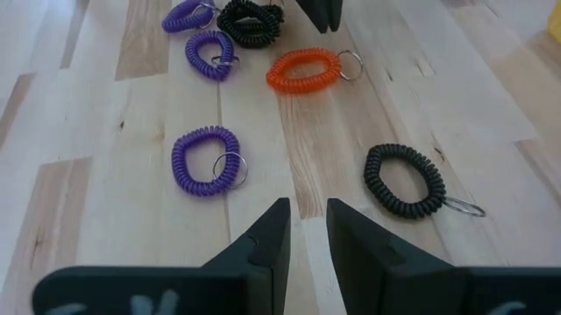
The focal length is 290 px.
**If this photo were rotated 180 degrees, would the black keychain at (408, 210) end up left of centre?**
yes

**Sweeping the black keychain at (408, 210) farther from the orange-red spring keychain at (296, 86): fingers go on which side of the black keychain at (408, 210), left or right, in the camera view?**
left

